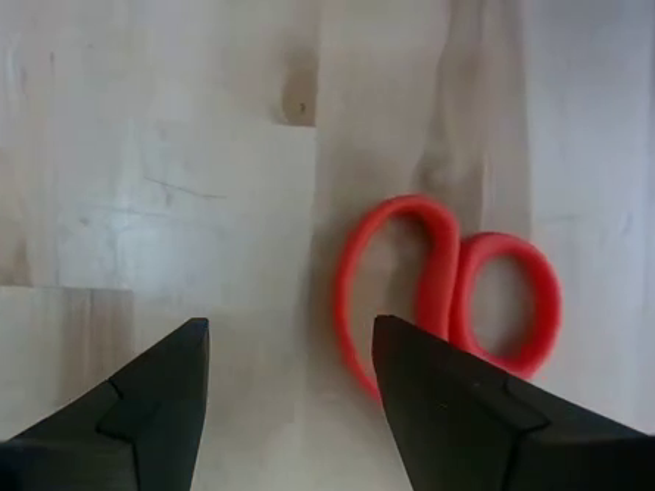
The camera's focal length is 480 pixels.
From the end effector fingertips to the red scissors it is 5 centimeters.
